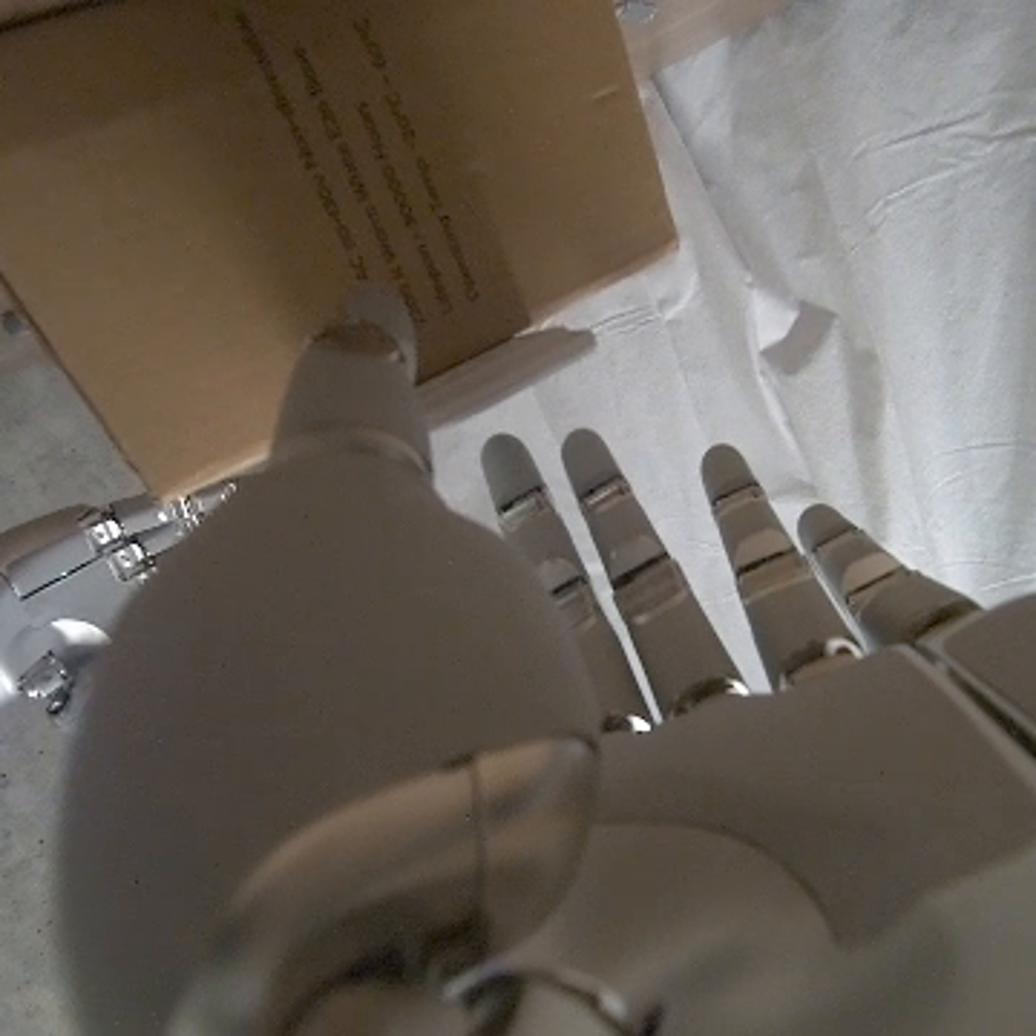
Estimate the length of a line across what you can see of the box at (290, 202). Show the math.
True span: about 14.5 cm
Edge pixels: (7, 282), (636, 106)
Span in the image = sqrt((636 - 7)^2 + (282 - 106)^2) = 653 px
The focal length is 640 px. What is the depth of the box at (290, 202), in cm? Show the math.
Distance = focal length * true span / span in the image = 640 * 14.5 / 653 = 14.2 cm
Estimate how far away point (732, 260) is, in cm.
62.3
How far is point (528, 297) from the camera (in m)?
0.168
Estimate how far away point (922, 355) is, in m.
0.603
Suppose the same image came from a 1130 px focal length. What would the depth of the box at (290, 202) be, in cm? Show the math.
Distance = focal length * true span / span in the image = 1130 * 14.5 / 653 = 25.1 cm
